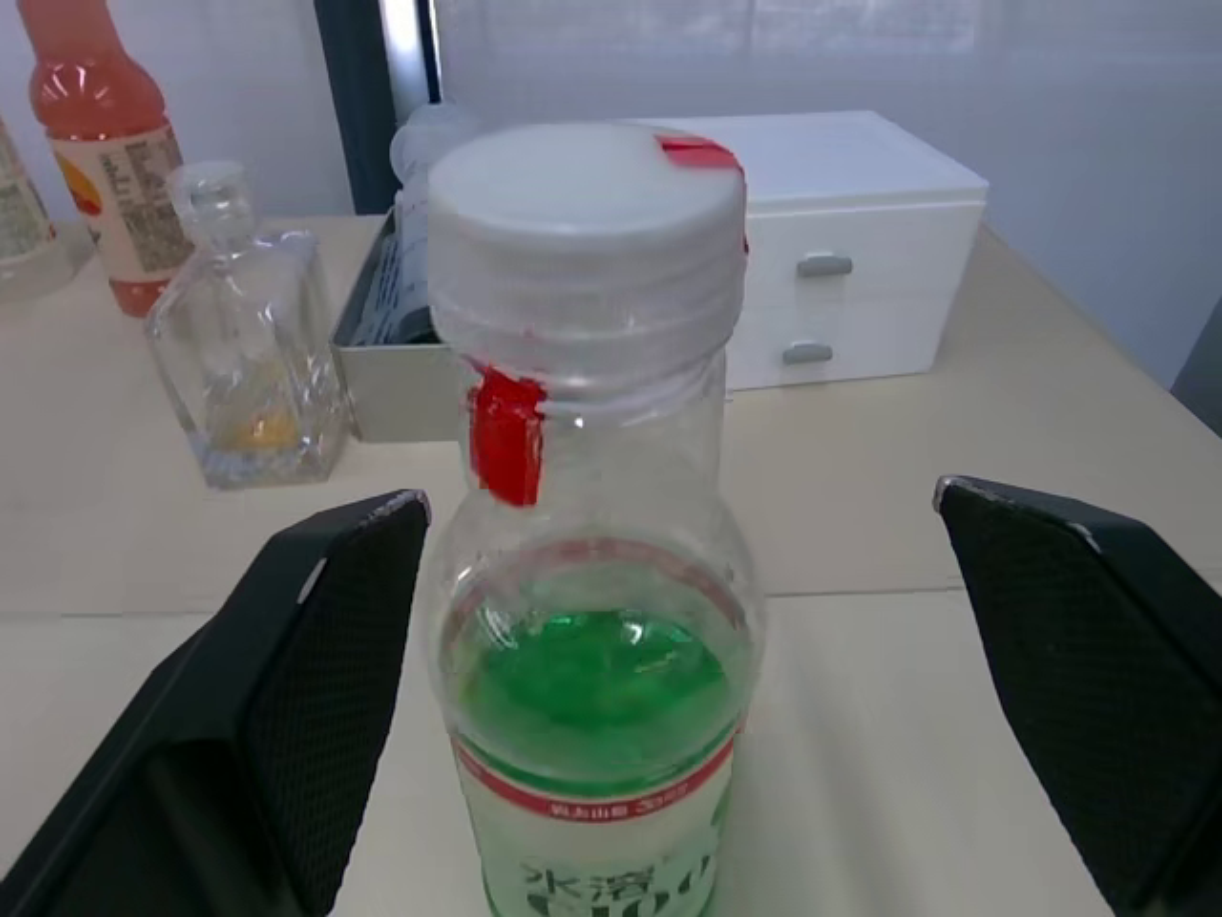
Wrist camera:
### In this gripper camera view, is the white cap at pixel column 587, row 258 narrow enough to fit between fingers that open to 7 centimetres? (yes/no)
Yes.

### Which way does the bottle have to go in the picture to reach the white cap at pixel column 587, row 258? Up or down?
Down.

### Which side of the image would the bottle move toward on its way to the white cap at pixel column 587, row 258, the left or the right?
Right.

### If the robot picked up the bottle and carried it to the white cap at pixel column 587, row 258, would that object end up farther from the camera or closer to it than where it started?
Closer.

